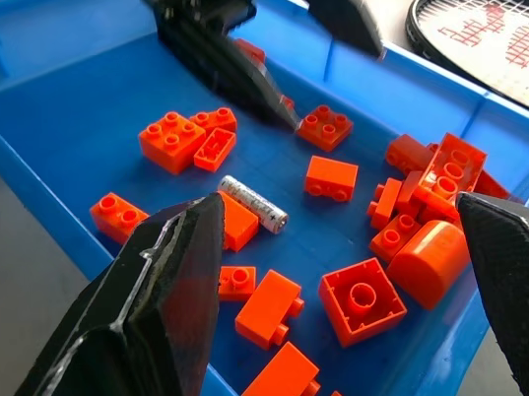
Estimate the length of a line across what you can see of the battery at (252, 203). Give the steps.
True size ~ 4.6 cm
Opposite edges: (222, 180), (284, 227)
Size in the image = sqrt((284 - 222)**2 + (227 - 180)**2) = 78 px
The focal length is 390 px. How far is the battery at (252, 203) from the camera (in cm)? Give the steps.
Distance from the camera = focal length * true size / size in the image = 390 * 4.6 / 78 = 23.0 cm
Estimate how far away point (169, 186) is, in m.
0.24
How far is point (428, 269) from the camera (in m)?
0.19
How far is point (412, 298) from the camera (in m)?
0.20
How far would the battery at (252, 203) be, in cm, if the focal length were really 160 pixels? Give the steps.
Distance from the camera = focal length * true size / size in the image = 160 * 4.6 / 78 = 9.4 cm
